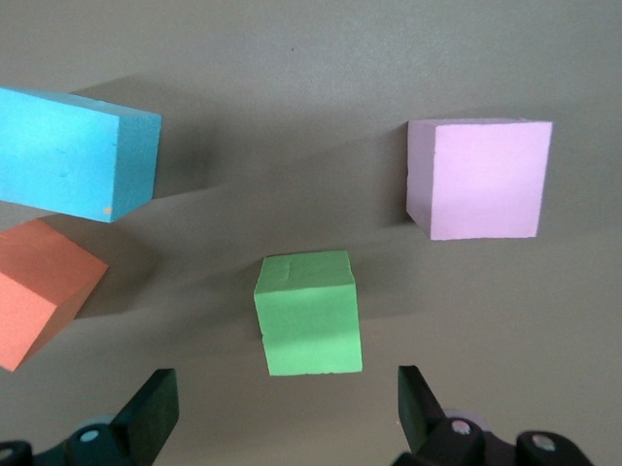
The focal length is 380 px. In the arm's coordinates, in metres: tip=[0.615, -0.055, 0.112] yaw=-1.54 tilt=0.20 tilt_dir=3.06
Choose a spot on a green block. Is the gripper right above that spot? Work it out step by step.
Green block: at (305, 291)
Spot straight below the gripper: (295, 304)
Error right in the image: about 0.006 m
Error up in the image: about 0.009 m
Image right, in the arm's axes = (cos(yaw), sin(yaw)) = (cos(-1.54), sin(-1.54)) = (0.031, -1.000)
Image up, in the arm's axes = (-sin(yaw), cos(yaw)) = (1.000, 0.031)
Move = error right * image right + error up * image up = 0.006 * (0.031, -1.000) + 0.009 * (1.000, 0.031) = (0.009, -0.006) m
New position = tip + move = (0.615, -0.055) + (0.009, -0.006) = (0.624, -0.061) m
Distance to move = sqrt(0.009^2 + (-0.006)^2) = 0.011 m
Lined up (within 0.02 m)? 0.011 < 0.02, so yes
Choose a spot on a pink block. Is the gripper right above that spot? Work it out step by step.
Pink block: at (476, 170)
Spot straight below the gripper: (295, 304)
Error right in the image: about 0.096 m
Error up in the image: about 0.079 m
Image right, in the arm's axes = (cos(yaw), sin(yaw)) = (cos(-1.54), sin(-1.54)) = (0.031, -1.000)
Image up, in the arm's axes = (-sin(yaw), cos(yaw)) = (1.000, 0.031)
Move = error right * image right + error up * image up = 0.096 * (0.031, -1.000) + 0.079 * (1.000, 0.031) = (0.082, -0.094) m
New position = tip + move = (0.615, -0.055) + (0.082, -0.094) = (0.697, -0.149) m
Distance to move = sqrt(0.082^2 + (-0.094)^2) = 0.125 m
Lined up (within 0.02 m)? 0.125 >= 0.02, so no
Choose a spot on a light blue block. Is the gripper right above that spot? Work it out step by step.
Light blue block: at (79, 155)
Spot straight below the gripper: (295, 304)
Error right in the image: about -0.110 m
Error up in the image: about 0.087 m
Image right, in the arm's axes = (cos(yaw), sin(yaw)) = (cos(-1.54), sin(-1.54)) = (0.031, -1.000)
Image up, in the arm's axes = (-sin(yaw), cos(yaw)) = (1.000, 0.031)
Move = error right * image right + error up * image up = -0.110 * (0.031, -1.000) + 0.087 * (1.000, 0.031) = (0.084, 0.113) m
New position = tip + move = (0.615, -0.055) + (0.084, 0.113) = (0.699, 0.058) m
Distance to move = sqrt(0.084^2 + 0.113^2) = 0.141 m
Lined up (within 0.02 m)? 0.141 >= 0.02, so no
